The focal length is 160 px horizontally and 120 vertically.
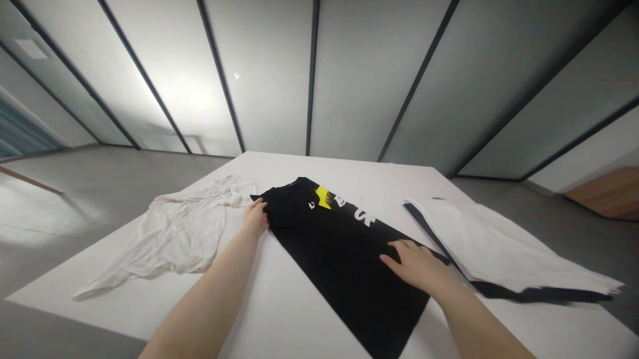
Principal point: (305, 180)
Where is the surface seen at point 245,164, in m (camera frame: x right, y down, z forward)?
(-0.352, -0.122, 0.907)

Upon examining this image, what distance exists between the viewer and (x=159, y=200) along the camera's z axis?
0.585 meters

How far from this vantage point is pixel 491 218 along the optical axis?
517mm

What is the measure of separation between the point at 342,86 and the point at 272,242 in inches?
77.13

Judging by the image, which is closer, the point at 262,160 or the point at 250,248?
the point at 250,248

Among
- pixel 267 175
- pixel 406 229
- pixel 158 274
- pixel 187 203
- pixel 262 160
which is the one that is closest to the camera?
pixel 158 274

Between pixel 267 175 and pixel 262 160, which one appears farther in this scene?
pixel 262 160

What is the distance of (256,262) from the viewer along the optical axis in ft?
1.267

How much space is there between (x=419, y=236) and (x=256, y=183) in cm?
66.1

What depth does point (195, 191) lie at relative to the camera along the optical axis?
1.989 ft

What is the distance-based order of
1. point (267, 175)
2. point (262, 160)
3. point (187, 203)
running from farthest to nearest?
point (262, 160) → point (267, 175) → point (187, 203)

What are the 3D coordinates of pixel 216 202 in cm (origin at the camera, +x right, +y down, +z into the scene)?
(-33.3, 10.7, 58.0)

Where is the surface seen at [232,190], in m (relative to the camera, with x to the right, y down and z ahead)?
(-0.308, 0.054, 0.654)

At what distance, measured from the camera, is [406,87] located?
1514 mm

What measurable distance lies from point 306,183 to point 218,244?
0.442 metres

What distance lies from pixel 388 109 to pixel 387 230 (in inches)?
72.67

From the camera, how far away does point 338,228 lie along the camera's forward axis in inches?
19.46

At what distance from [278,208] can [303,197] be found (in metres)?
0.118

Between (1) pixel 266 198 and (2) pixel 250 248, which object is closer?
(2) pixel 250 248

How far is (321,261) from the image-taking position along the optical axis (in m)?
0.395

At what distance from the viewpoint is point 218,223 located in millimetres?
506

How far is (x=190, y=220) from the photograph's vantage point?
51.3 cm

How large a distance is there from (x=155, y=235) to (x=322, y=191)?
57.8 cm
